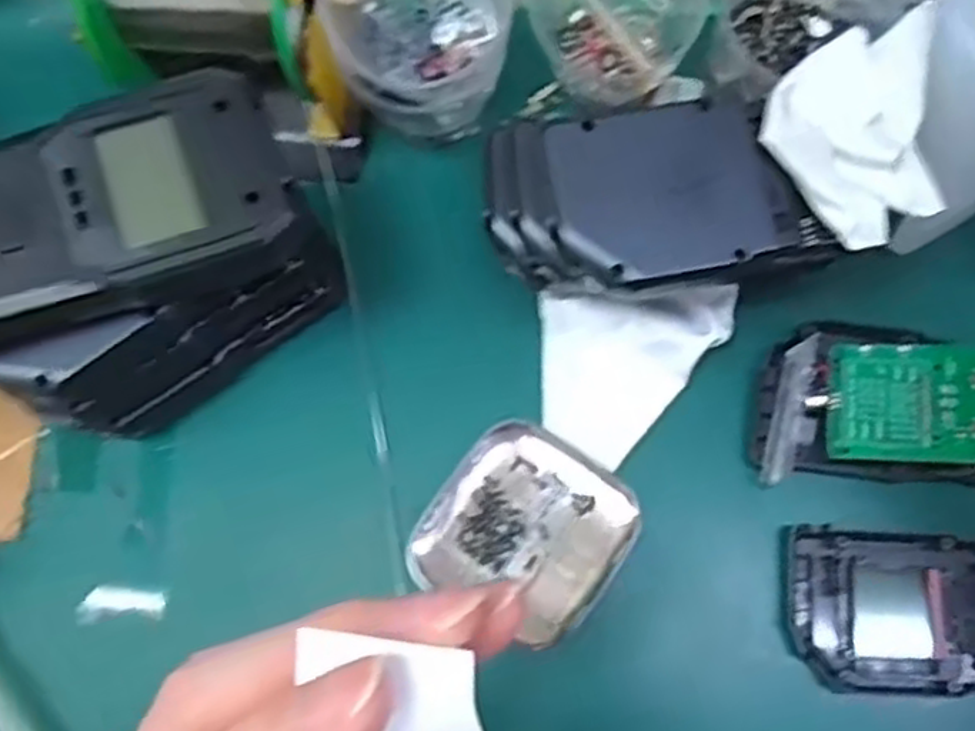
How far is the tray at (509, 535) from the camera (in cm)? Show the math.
Opposite edges: (533, 424), (423, 591)
True size: about 7.5 cm
Size in pixels = sqrt((533 - 423)^2 + (591 - 424)^2) = 200 px
Focal length: about 910 px
Depth = focal length * true size / size in pixels = 910 * 7.5 / 200 = 34.1 cm
